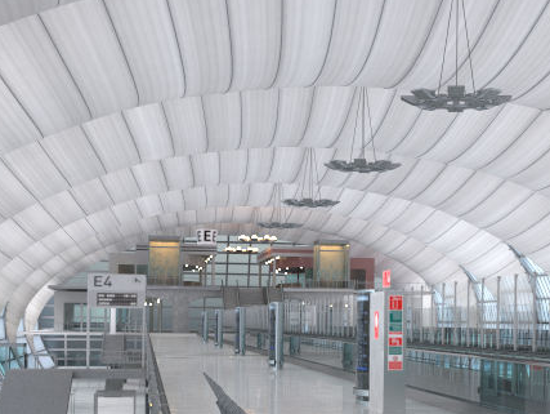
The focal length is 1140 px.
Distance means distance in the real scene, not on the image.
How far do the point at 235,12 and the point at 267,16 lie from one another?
127 centimetres

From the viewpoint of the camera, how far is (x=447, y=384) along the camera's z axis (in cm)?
1782

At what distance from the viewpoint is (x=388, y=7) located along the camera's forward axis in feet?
145

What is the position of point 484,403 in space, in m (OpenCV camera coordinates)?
(2.96, 2.76, 15.80)

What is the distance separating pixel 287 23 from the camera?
44.5 metres

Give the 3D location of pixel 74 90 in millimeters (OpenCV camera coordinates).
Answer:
(-7724, -4433, 45512)

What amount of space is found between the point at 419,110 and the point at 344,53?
1738 cm

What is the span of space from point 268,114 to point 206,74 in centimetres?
1645

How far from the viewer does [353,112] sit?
63.9m

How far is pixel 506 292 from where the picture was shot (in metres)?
19.8

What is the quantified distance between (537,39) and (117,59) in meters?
16.5

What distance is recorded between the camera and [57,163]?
63.0m

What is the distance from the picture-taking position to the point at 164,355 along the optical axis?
43901 millimetres

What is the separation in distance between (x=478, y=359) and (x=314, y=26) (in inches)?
1185

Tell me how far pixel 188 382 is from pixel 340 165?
3404 cm

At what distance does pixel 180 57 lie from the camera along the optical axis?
4540cm

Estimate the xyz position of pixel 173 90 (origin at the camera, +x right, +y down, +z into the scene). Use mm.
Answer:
(-4194, -4789, 48711)

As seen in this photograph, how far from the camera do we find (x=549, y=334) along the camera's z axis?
57.8 ft
